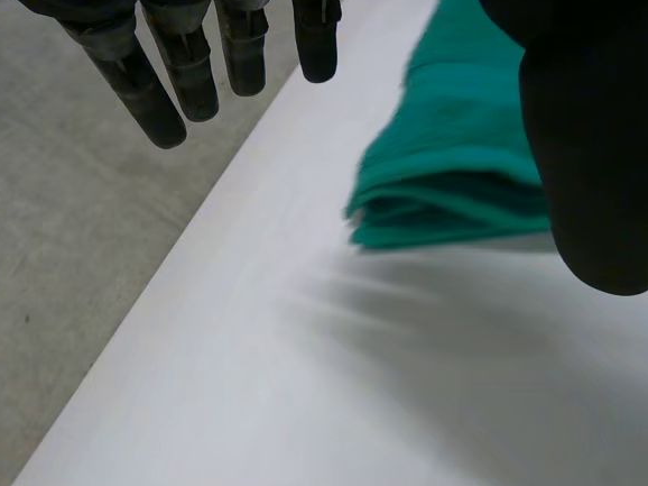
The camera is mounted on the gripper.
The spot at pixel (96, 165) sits 23.1in from the camera.
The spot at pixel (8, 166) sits 20.9in from the camera.
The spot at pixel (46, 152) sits 21.7in from the camera.
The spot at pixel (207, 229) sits 22.6in from the camera.
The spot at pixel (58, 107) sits 21.9in from the camera.
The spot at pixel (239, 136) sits 27.6in from the camera.
